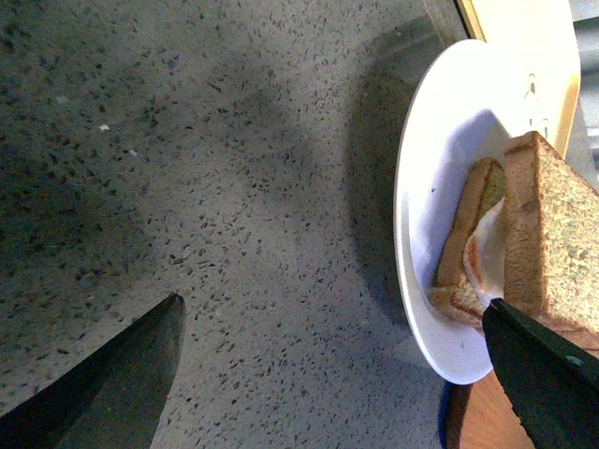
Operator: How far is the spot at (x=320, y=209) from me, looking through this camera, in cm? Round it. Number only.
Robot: 17
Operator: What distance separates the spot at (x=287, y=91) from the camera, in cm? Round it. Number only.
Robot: 15
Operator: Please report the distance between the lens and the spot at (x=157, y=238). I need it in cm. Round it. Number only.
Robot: 11
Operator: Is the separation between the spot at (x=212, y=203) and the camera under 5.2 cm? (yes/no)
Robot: no
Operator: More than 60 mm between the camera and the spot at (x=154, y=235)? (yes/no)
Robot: yes
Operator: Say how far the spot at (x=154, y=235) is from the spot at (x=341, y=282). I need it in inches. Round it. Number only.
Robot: 4
